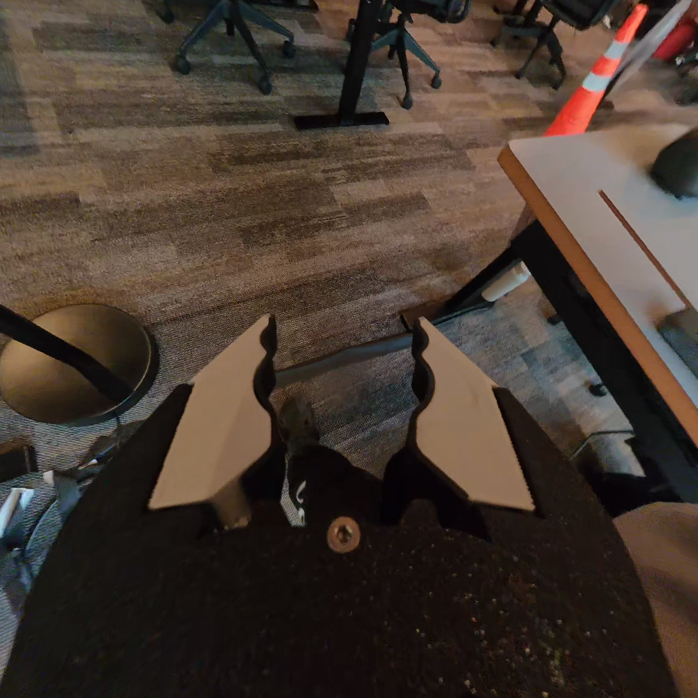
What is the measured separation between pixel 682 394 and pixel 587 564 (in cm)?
64.3

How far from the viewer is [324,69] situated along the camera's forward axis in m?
1.758

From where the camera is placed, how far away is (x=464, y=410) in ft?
0.273

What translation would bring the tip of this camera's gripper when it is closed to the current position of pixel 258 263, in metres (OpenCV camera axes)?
(-0.374, -0.339, 1.055)

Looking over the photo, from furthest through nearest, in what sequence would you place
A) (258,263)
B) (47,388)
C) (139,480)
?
1. (258,263)
2. (47,388)
3. (139,480)

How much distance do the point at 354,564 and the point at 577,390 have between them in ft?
5.719

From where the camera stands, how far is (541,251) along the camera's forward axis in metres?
0.636

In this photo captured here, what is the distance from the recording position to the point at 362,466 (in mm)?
1035

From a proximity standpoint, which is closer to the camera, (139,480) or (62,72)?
(139,480)

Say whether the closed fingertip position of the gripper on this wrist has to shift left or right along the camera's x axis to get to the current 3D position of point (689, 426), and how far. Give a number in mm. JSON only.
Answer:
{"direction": "right", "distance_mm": 546}

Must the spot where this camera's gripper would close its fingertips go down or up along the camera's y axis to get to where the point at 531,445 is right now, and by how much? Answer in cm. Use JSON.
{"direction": "down", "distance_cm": 3.9}

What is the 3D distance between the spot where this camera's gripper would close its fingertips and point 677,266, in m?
0.801

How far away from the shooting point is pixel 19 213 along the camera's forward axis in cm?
103.4

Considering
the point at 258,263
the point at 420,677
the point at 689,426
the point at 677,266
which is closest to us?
the point at 420,677

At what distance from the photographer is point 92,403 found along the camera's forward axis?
2.741 ft

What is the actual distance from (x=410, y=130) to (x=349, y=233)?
94.6 cm

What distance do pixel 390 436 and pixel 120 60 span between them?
6.935ft

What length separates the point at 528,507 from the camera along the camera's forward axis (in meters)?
0.060

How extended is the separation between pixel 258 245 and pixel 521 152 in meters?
0.978

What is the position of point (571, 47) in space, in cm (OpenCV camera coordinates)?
(215.7, -292.5, 283.7)

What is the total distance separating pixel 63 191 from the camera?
1.102 meters

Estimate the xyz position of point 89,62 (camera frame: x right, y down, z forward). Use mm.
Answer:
(-1182, -1304, 1332)

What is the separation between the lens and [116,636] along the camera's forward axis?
0.041m

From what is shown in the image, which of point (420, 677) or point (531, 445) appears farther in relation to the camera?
point (531, 445)

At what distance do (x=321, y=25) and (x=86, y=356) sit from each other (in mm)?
2448

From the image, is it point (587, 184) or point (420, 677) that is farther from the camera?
point (587, 184)

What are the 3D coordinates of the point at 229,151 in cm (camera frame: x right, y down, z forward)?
(-55.9, -92.4, 136.7)
